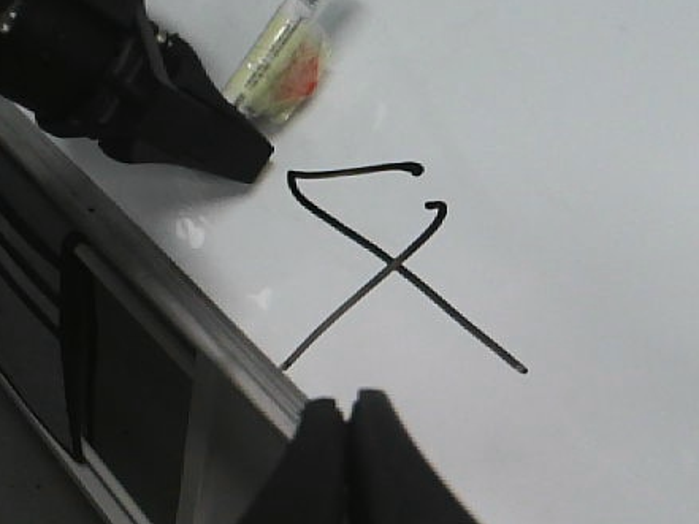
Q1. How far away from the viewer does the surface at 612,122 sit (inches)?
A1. About 12.3 inches

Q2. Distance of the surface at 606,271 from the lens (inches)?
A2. About 11.8 inches

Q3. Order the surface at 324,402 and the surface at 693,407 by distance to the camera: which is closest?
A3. The surface at 324,402

